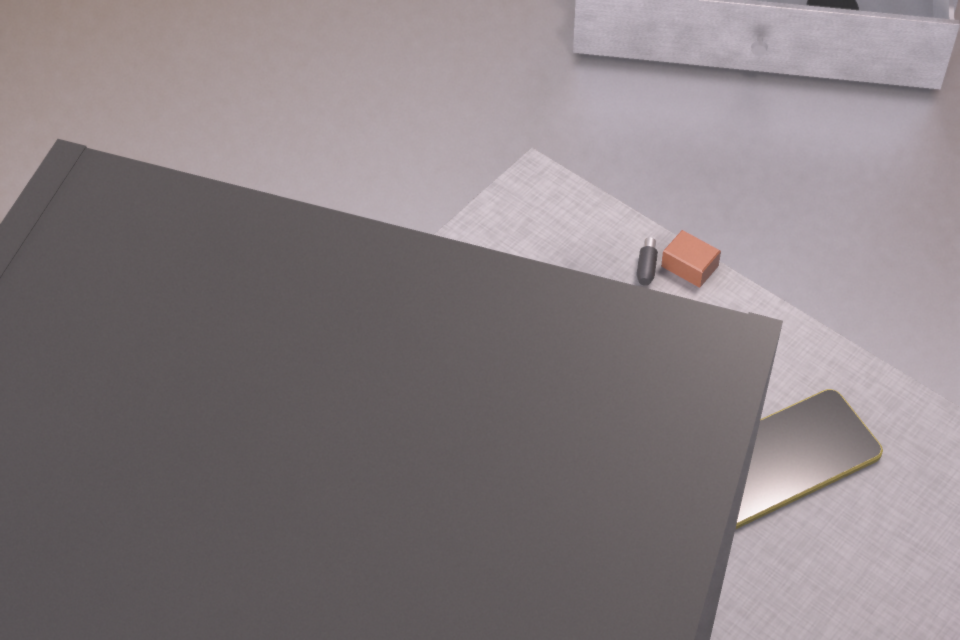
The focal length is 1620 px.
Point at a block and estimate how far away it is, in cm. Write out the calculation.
Position in the image: (690, 258)
Opposite edges: (668, 246), (713, 270)
Size in the image = √((713 − 668)² + (270 − 246)²) = 51 px
Physical size ≈ 4.5 cm
Distance = focal length × physical size / size in the image = 1620 × 4.5 / 51 = 142.9 cm
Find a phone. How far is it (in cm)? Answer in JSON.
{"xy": [805, 453], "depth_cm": 132.2}
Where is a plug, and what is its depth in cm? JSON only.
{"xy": [647, 262], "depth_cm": 143.5}
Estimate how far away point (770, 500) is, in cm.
129.6
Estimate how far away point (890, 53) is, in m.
2.666
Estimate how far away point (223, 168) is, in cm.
264.2
